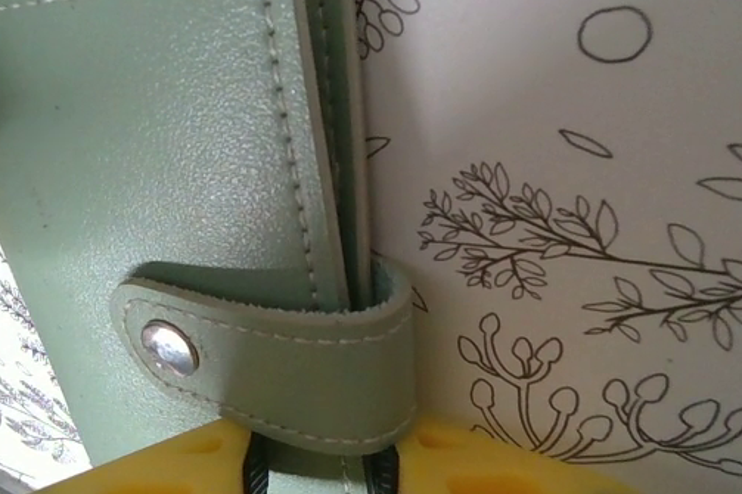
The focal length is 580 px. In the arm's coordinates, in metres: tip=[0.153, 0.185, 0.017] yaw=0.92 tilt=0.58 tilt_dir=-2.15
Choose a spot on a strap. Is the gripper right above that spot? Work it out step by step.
Strap: pixel (313, 381)
Going straight down, the gripper lands at: (319, 438)
Gap right in the image: about 0.005 m
Gap up in the image: about 0.023 m
Image right, in the arm's axes = (cos(yaw), sin(yaw)) = (cos(0.92), sin(0.92)) = (0.606, 0.796)
Image up, in the arm's axes = (-sin(yaw), cos(yaw)) = (-0.796, 0.606)
Move = gap right * image right + gap up * image up = 0.005 * (0.606, 0.796) + 0.023 * (-0.796, 0.606) = (-0.015, 0.018) m
New position = tip + move = (0.153, 0.185) + (-0.015, 0.018) = (0.138, 0.203) m
Distance to move = sqrt((-0.015)^2 + 0.018^2) = 0.023 m
Lined up (within 0.02 m)? 0.023 >= 0.02, so no
